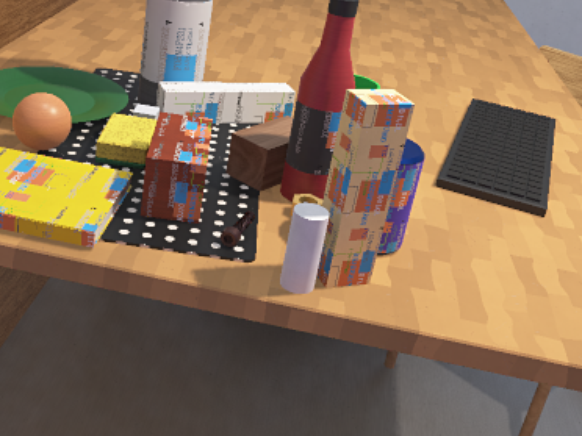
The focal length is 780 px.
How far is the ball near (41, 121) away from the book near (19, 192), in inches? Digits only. 4.7
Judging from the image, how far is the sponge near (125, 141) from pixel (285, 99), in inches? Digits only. 10.8
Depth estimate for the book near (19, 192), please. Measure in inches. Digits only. 29.9
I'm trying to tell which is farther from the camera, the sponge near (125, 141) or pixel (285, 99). pixel (285, 99)
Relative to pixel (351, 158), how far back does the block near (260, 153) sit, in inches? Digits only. 7.4
